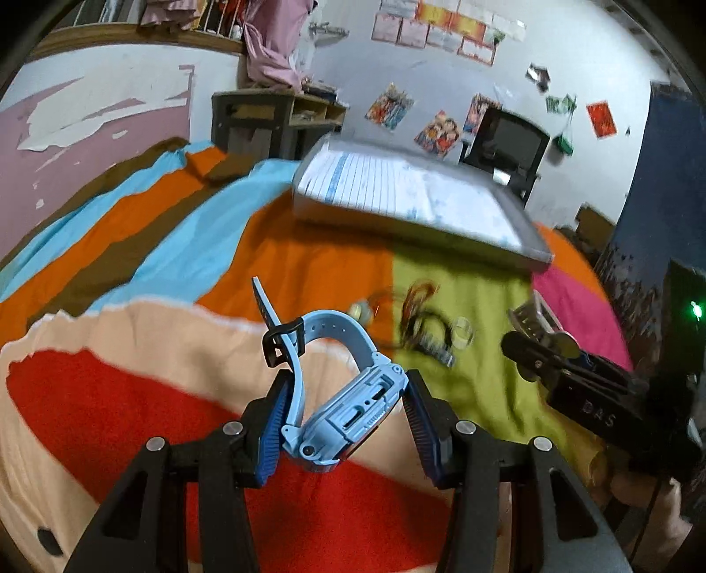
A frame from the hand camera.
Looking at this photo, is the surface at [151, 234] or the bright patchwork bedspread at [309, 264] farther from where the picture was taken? the surface at [151, 234]
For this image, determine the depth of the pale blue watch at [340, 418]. 9.2 centimetres
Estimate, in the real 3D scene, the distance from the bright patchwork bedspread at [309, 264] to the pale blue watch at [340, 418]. 21.3 centimetres
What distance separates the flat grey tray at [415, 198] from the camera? 36.2 centimetres
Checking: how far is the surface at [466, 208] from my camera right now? 38.0 centimetres
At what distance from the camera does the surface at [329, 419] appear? 9.1 centimetres
